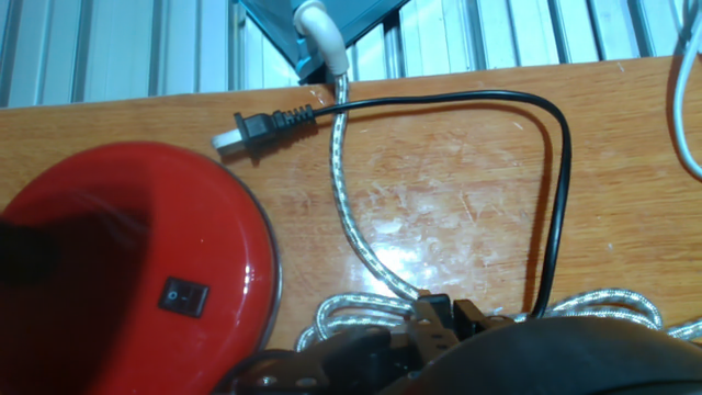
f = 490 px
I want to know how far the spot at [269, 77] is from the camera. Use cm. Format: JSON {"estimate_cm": 28}
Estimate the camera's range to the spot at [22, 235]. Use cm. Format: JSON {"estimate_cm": 21}
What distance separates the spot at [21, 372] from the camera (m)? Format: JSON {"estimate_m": 0.22}
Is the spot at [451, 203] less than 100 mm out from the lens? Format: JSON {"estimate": false}
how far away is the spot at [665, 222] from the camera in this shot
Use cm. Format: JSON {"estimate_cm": 25}
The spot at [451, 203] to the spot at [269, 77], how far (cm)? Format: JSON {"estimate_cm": 12}
